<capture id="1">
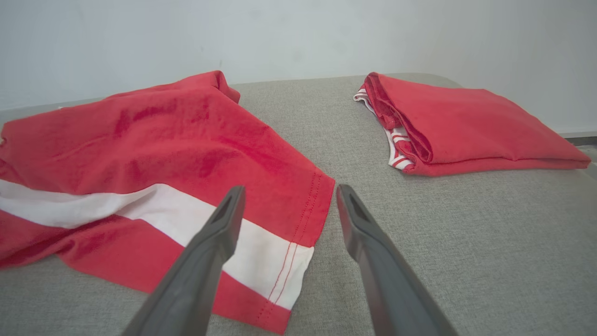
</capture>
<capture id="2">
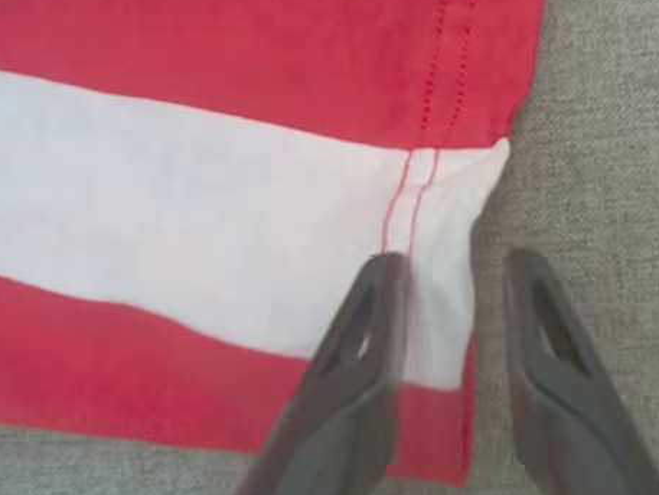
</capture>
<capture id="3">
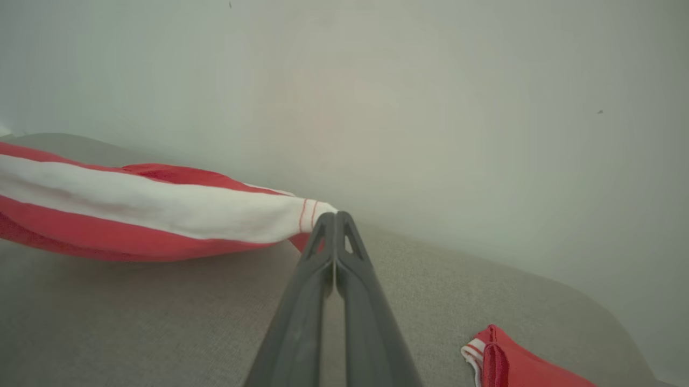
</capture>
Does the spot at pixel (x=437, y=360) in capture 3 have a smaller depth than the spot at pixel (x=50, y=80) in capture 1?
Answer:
Yep
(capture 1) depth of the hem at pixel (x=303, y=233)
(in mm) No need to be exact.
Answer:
173 millimetres
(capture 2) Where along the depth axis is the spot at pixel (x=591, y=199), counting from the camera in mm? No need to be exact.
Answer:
121 millimetres
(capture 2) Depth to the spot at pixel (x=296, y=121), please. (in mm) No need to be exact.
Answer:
134 millimetres
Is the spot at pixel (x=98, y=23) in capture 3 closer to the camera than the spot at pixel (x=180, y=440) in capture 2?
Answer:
Nope
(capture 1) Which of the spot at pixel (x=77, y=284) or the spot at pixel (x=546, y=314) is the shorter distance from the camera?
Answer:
The spot at pixel (x=546, y=314)
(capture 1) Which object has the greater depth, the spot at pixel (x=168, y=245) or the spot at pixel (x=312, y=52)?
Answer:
The spot at pixel (x=312, y=52)
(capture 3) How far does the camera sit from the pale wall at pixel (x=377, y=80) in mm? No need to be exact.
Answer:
423 millimetres
